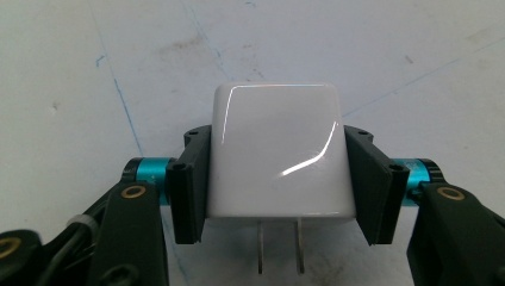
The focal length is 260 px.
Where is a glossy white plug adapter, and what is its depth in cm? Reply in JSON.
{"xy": [279, 175], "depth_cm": 7.7}
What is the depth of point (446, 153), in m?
0.111
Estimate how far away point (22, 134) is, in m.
0.130
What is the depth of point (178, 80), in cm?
13.6
